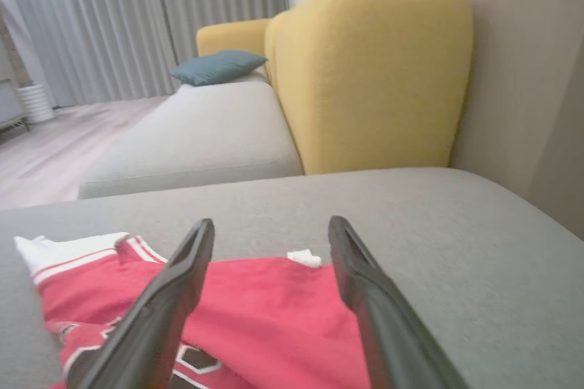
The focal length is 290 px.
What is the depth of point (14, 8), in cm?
299.0
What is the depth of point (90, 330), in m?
0.225
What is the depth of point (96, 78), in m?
3.494
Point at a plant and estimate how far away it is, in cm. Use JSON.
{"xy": [10, 48], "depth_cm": 267.9}
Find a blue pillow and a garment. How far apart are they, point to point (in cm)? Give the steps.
Blue pillow: pixel (213, 69), depth ≈ 161.6 cm
Garment: pixel (270, 324), depth ≈ 19.7 cm
Difference in the image plane ≈ 90.7 cm
Depth difference = 161.6 − 19.7 = 141.9 cm
Straight-line distance = √(difference in the image plane² + depth difference²) = √(90.7² + 141.9²) = 168.4 cm
